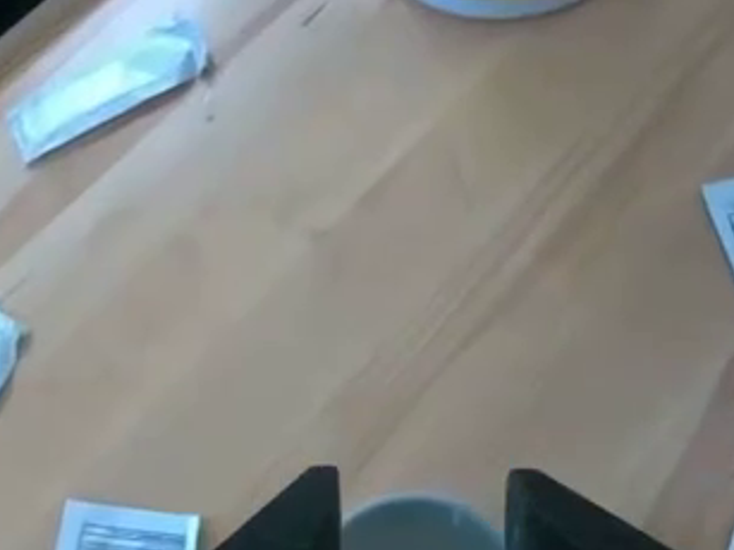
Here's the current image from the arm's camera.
what depth is the thin white packet seen at column 94, row 94 at
In mm, please. ~316 millimeters
Can u tell how long the thin white packet seen at column 94, row 94 is
In mm, please. ~88 millimeters
